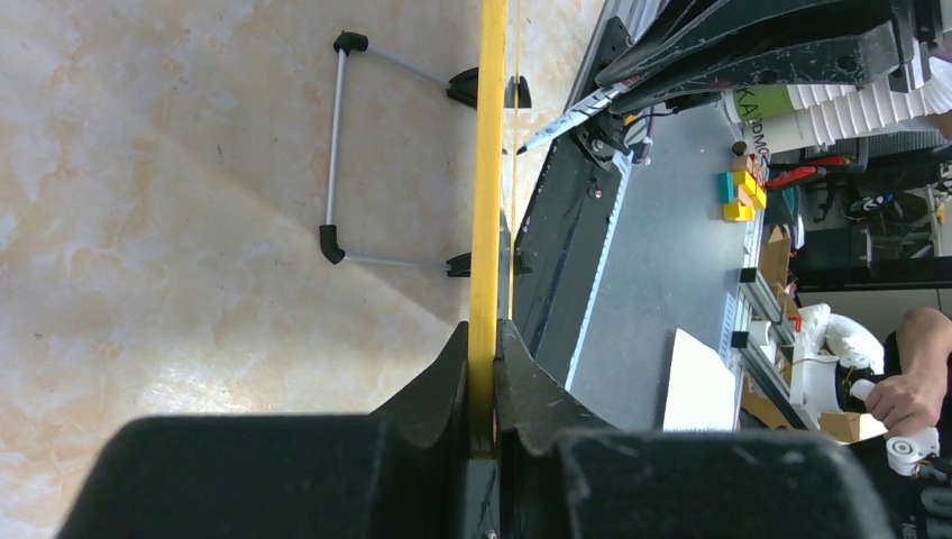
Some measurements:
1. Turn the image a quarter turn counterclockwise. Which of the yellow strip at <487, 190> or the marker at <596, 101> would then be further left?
The marker.
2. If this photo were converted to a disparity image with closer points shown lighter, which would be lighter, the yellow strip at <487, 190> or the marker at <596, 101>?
The yellow strip.
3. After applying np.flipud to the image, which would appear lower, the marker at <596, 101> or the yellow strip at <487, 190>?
The marker.
